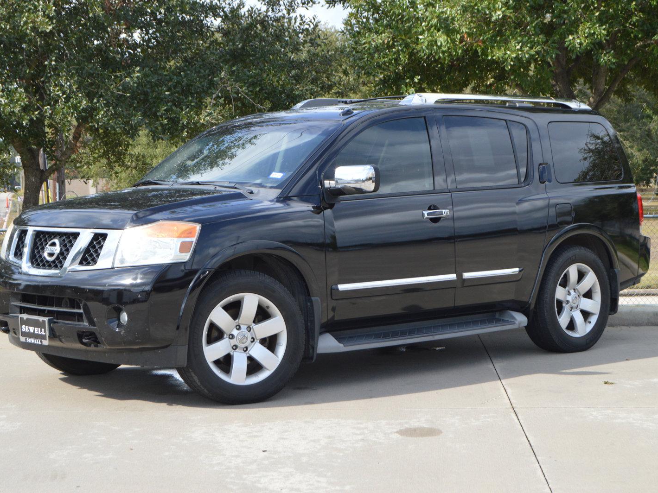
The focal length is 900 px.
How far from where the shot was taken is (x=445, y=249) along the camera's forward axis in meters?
6.43

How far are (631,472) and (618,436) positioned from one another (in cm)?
66

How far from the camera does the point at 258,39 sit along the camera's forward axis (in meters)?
18.3

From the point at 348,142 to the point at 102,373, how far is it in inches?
100

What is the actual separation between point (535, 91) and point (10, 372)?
1398 centimetres

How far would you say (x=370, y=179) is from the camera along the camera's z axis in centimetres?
584

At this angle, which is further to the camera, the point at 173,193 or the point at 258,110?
the point at 258,110

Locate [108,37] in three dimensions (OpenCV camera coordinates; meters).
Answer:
(-4.32, -4.11, 17.56)

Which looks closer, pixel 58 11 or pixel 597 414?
pixel 597 414

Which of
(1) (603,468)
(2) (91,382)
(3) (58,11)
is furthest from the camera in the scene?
(3) (58,11)

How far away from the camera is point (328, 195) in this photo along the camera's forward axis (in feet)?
19.5

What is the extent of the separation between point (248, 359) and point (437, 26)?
11131 millimetres

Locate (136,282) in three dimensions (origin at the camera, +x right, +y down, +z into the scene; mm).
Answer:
(-1114, 210, 5170)

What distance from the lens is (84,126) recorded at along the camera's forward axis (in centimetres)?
1856

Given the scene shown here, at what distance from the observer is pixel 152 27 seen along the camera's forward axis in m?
17.7

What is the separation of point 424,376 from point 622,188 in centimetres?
259

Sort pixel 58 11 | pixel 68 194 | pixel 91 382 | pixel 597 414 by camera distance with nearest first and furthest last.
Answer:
1. pixel 597 414
2. pixel 91 382
3. pixel 58 11
4. pixel 68 194

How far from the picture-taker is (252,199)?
19.0ft

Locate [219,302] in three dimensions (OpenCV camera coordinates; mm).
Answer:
(-666, 341, 5430)

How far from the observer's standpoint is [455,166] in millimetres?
6649

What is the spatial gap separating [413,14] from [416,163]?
33.0 ft

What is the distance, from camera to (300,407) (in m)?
5.63

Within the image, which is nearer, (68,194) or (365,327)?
(365,327)
